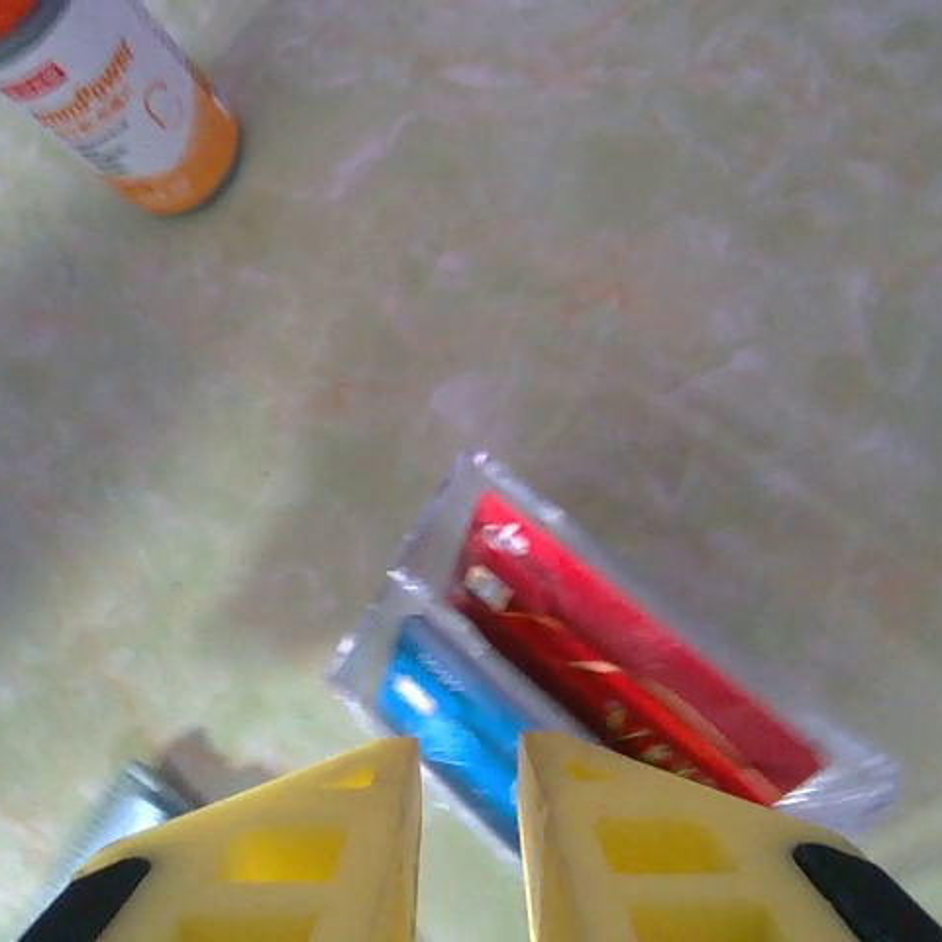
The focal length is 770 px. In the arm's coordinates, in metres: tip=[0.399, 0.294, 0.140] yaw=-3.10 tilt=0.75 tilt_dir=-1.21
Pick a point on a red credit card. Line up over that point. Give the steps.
Red credit card: pixel (652, 697)
Where the gripper would land: (577, 730)
Error right in the image ≈ 0.017 m
Error up in the image ≈ 0.007 m
Image right, in the arm's axes = (cos(yaw), sin(yaw)) = (cos(-3.10), sin(-3.10)) = (-0.999, -0.042)
Image up, in the arm's axes = (-sin(yaw), cos(yaw)) = (0.042, -0.999)
Move = error right · image right + error up · image up = 0.017 · (-0.999, -0.042) + 0.007 · (0.042, -0.999) = (-0.017, -0.008) m
Target = tip + move = (0.399, 0.294) + (-0.017, -0.008) = (0.382, 0.286) m
Distance to move = √((-0.017)² + (-0.008)²) = 0.019 m
Lined up before moving (within 0.02 m)? 0.019 < 0.02, so yes
